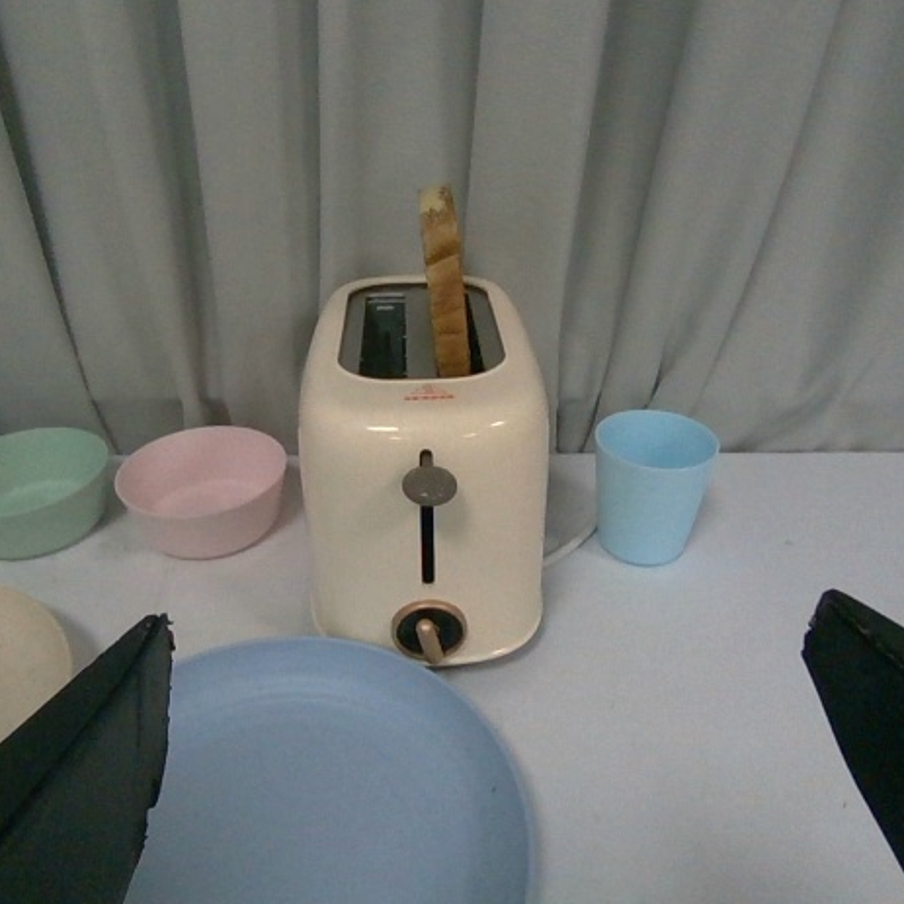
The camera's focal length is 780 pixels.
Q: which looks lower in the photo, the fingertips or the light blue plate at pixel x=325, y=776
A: the light blue plate at pixel x=325, y=776
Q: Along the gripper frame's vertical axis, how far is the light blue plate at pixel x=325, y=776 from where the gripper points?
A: down by 255 mm
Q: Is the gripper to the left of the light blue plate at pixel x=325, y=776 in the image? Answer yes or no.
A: no
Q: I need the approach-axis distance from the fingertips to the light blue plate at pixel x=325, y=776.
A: 167 mm
